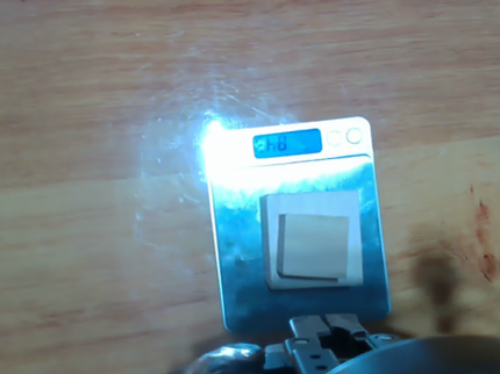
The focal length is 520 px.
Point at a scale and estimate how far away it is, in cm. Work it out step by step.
Position in the image: (291, 172)
Edge pixels: (214, 232), (378, 213)
Apparent size = sqrt((378 - 214)**2 + (232 - 213)**2) = 165 px
Actual size ~ 10.3 cm
Distance from the camera = focal length * actual size / apparent size = 520 * 10.3 / 165 = 32.5 cm
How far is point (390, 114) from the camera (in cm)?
34.1
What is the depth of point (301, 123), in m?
0.331
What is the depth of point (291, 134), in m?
0.330
